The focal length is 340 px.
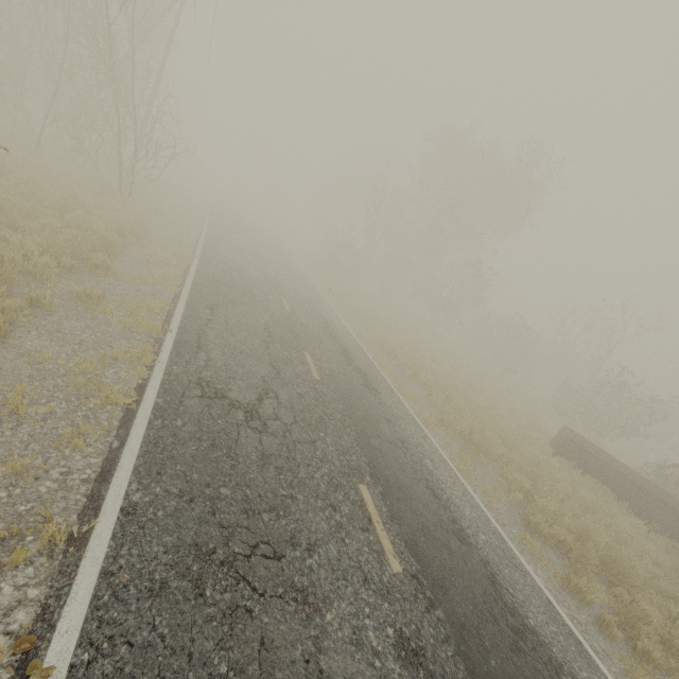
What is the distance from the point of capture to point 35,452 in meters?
3.90

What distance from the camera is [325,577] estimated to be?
4059mm

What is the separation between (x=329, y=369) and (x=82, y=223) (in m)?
8.74

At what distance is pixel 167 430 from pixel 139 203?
48.6ft

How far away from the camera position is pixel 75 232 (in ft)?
30.2

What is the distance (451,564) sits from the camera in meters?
5.37

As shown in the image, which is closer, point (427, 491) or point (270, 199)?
point (427, 491)

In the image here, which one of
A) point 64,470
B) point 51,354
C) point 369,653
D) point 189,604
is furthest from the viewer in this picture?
point 51,354

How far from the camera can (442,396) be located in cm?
1402

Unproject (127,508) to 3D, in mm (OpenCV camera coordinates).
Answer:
(-2307, 1845, 3701)

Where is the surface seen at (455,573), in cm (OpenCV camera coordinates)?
(180, 362, 525)

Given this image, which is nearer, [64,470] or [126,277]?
[64,470]

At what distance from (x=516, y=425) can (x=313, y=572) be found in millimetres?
15090

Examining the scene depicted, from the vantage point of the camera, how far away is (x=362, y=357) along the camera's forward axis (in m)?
13.1

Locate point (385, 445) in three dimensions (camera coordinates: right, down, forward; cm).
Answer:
(105, 240, 772)

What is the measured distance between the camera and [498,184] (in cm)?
3038

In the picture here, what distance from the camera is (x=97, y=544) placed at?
10.7 ft

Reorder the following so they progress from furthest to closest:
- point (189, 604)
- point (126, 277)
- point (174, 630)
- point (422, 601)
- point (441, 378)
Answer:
1. point (441, 378)
2. point (126, 277)
3. point (422, 601)
4. point (189, 604)
5. point (174, 630)

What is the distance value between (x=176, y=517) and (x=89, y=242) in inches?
335

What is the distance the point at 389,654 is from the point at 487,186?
32475mm

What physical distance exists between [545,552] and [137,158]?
19.6 meters

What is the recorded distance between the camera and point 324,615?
12.0ft
